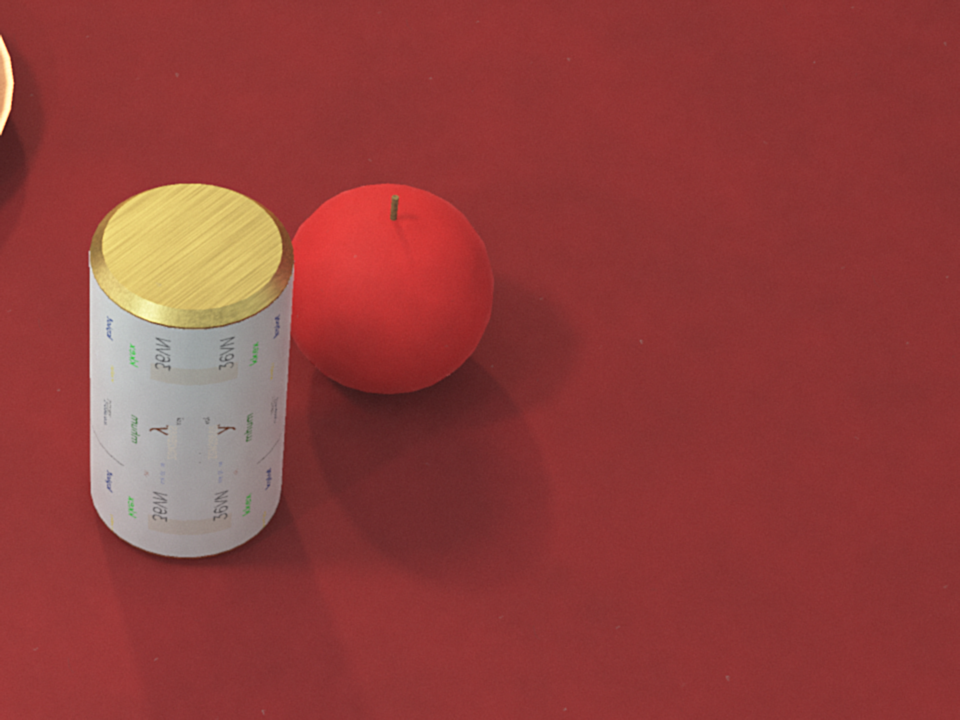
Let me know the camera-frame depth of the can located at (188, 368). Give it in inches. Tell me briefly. About 42 inches from the camera.
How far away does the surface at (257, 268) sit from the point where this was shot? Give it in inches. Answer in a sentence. That's 42 inches.
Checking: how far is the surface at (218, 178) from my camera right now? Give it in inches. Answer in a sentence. It's 50 inches away.
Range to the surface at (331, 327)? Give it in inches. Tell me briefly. About 45 inches.
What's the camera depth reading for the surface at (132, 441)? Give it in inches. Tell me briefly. Looks like 43 inches.
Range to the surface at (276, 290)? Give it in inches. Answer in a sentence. I'd estimate 42 inches.
